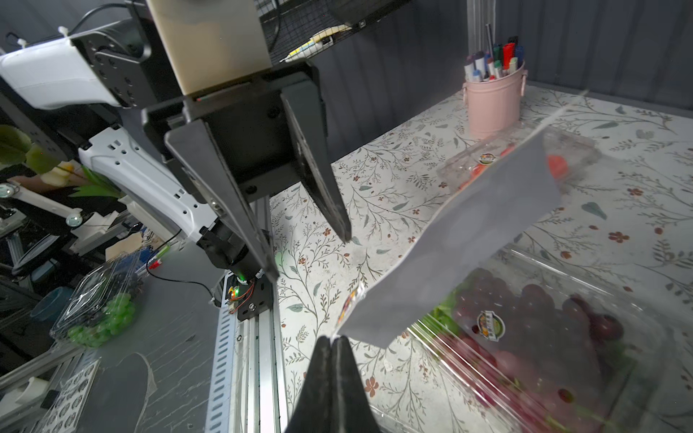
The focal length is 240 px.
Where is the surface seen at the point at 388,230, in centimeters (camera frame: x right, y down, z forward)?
(9.8, 3.1, 45.2)

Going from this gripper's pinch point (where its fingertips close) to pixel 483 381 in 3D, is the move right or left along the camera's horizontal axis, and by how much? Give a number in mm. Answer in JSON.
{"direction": "right", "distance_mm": 137}

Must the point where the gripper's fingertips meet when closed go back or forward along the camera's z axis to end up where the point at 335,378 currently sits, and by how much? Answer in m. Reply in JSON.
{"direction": "back", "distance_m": 0.026}

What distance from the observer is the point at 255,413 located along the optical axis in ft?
1.085

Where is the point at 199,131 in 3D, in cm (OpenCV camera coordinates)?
(-6.5, -3.6, 11.7)

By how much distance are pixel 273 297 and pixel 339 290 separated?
13.7cm

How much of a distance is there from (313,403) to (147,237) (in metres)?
0.977

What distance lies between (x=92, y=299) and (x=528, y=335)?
2.671ft

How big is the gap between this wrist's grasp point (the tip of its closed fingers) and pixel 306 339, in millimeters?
311

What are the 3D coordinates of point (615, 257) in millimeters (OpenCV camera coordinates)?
(329, 49, 285)

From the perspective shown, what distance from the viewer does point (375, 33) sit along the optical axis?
2.051 ft

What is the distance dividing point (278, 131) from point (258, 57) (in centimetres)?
3.9

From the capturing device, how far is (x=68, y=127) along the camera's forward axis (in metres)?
0.319

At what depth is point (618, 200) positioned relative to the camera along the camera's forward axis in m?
0.326

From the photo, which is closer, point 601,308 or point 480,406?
point 480,406

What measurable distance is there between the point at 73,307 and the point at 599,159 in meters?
1.069

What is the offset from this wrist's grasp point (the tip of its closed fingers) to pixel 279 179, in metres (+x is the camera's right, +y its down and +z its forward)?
(-0.040, -0.072, 0.074)

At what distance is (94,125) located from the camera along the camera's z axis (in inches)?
13.33

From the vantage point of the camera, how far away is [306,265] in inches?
18.79

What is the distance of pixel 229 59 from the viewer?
0.133m

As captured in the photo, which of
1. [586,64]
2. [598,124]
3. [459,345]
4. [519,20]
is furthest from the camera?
[519,20]

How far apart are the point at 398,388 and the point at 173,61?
346mm

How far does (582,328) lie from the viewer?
8.40 inches

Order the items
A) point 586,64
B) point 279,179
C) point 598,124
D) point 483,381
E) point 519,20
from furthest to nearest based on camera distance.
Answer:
point 519,20, point 586,64, point 598,124, point 483,381, point 279,179

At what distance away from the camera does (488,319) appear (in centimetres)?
21.4

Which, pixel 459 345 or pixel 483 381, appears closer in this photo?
pixel 483 381

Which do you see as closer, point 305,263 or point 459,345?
point 459,345
